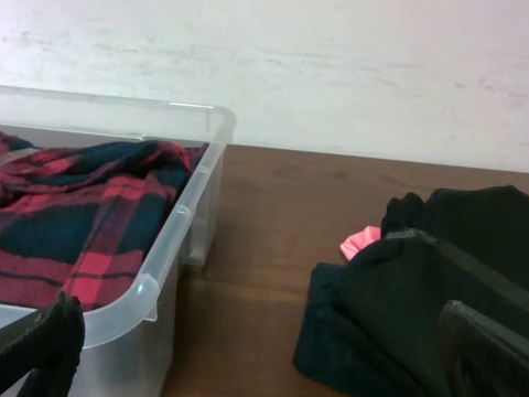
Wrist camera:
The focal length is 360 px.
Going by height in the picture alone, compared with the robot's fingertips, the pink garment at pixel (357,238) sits higher.
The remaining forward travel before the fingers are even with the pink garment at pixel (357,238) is 0.243 m.
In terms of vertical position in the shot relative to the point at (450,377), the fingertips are further up.
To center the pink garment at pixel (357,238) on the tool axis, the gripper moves 0.098 m right and 0.119 m down.
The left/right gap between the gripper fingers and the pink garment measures 0.098 m right.
